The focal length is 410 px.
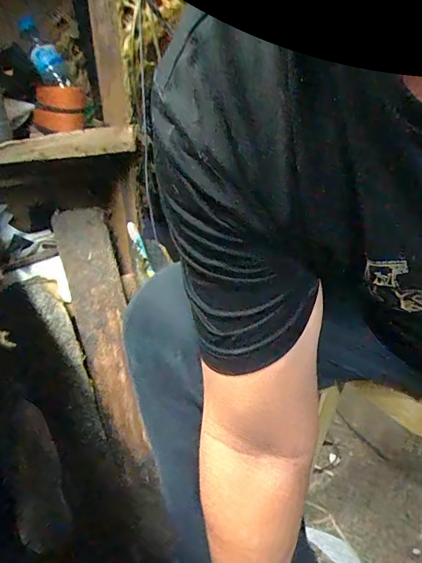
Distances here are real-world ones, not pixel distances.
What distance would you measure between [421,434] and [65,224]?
607 millimetres

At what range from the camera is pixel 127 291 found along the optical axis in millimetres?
732

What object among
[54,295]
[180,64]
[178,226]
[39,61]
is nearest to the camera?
[180,64]

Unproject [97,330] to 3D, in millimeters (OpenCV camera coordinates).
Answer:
(-194, 84, 701)

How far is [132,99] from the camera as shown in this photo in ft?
2.026

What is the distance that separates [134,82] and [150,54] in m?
0.045

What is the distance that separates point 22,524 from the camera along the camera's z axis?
53.6 centimetres

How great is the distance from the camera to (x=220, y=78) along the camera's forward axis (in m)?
0.226

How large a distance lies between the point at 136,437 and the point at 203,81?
626 millimetres

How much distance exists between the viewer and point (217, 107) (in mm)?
230

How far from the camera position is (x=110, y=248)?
72.3 centimetres

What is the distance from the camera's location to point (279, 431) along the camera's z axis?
1.025ft

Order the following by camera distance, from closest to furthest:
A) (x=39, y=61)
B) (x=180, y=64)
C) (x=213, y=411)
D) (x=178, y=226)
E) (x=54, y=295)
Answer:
(x=180, y=64) < (x=178, y=226) < (x=213, y=411) < (x=54, y=295) < (x=39, y=61)

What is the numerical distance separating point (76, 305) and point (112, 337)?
8.2 centimetres

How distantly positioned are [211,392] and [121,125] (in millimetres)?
457

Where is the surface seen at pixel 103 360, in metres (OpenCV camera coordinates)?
(-0.184, 0.135, 0.699)

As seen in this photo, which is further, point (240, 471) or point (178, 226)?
point (240, 471)

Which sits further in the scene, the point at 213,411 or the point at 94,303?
the point at 94,303

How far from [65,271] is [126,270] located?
10.3 centimetres

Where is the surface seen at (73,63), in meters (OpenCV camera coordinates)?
(-0.259, -0.410, 0.774)

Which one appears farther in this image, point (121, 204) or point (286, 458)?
point (121, 204)

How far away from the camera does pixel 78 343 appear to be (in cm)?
65.5

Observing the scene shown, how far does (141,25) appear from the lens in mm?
579
